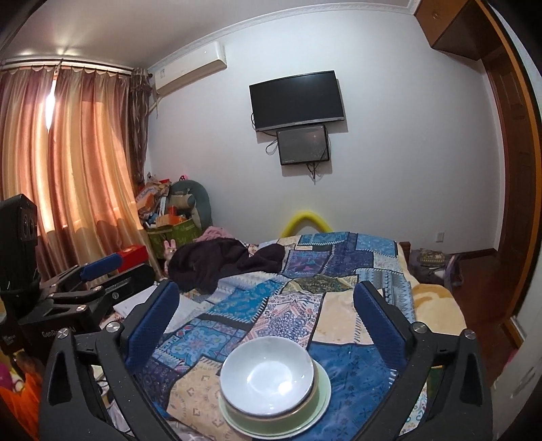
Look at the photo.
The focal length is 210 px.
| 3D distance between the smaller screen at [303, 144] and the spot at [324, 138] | 0.16 metres |
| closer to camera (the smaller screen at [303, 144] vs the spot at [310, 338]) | the spot at [310, 338] |
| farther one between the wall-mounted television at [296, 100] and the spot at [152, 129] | the spot at [152, 129] |
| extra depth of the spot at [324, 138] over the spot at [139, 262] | 0.33 metres |
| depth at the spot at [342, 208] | 1.54 metres |
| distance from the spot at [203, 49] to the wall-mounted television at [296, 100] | 1.03 metres |
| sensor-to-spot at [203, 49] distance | 1.33 metres |
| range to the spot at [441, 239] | 1.32 metres |
